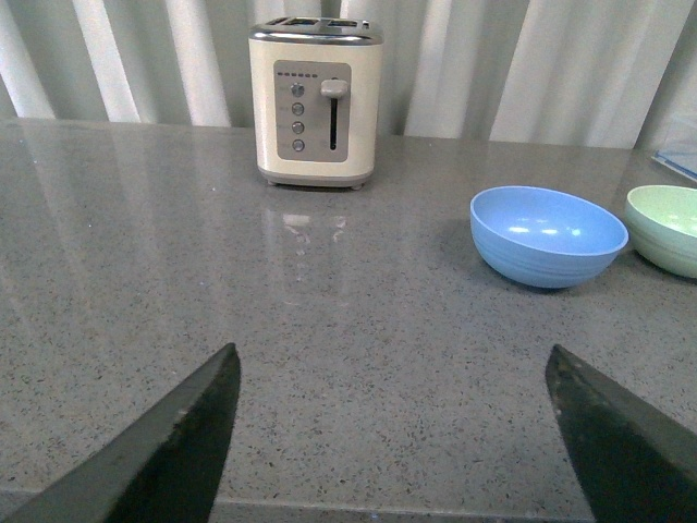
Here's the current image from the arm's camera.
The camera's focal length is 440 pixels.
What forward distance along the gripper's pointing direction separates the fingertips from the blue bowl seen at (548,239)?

Looks like 31.3cm.

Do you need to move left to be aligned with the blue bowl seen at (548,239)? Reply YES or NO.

NO

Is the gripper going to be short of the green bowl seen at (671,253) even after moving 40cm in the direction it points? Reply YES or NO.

NO

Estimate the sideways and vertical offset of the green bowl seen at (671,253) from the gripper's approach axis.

Move the gripper 28.9cm to the right and 11.7cm down.

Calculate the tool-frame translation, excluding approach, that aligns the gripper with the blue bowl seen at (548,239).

The sideways and vertical offset from the gripper's axis to the blue bowl seen at (548,239) is 19.2cm to the right and 12.3cm down.

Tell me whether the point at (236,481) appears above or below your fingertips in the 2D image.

The point at (236,481) appears below the fingertips in the 2D image.

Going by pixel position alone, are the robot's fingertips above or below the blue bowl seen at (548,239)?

In the image, the robot's fingertips are below the blue bowl seen at (548,239).

